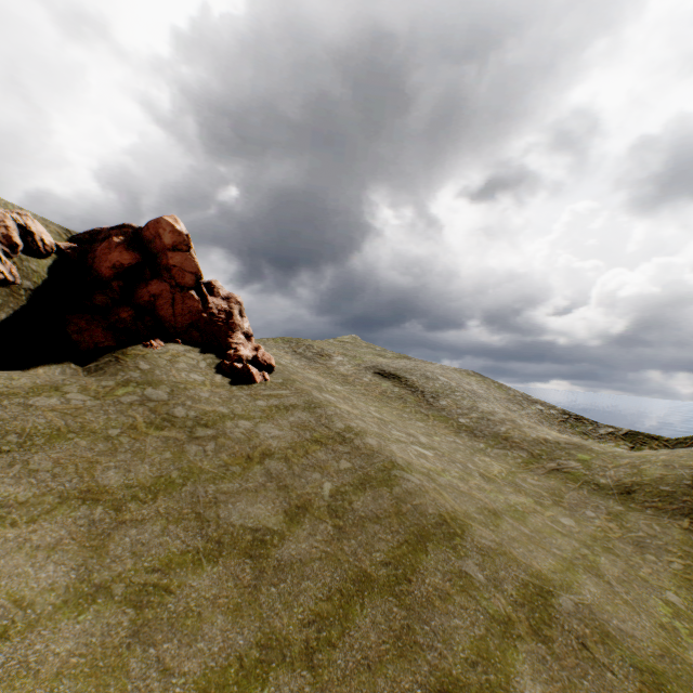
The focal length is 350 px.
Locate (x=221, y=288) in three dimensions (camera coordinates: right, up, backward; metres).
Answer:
(-9.33, 4.32, -25.86)

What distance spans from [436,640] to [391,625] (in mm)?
1214

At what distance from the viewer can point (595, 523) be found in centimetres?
1873

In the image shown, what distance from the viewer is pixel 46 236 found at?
20000 mm

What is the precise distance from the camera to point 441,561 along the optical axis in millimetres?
11484

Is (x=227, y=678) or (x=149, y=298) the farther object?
(x=149, y=298)

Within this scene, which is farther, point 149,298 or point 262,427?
point 149,298

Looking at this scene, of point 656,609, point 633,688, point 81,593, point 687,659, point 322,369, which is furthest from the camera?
point 322,369

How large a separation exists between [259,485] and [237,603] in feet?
14.0

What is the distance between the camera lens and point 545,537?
15.7m

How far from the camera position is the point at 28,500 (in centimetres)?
978

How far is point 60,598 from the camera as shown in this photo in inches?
311

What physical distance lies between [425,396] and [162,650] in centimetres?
3218

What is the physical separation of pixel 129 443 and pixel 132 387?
405cm

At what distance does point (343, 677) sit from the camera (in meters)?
8.06

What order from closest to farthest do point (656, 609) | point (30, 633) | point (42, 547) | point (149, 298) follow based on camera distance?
point (30, 633) → point (42, 547) → point (656, 609) → point (149, 298)

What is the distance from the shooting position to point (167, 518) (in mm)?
10789

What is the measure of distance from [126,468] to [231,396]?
674 cm

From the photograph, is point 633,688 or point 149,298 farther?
point 149,298

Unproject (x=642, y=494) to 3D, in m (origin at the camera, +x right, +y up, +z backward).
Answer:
(18.23, -9.10, -21.33)

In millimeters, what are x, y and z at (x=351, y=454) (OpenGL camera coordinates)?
(225, -4968, -15977)

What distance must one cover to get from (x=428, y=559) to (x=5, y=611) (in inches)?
424

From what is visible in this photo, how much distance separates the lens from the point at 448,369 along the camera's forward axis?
182 feet
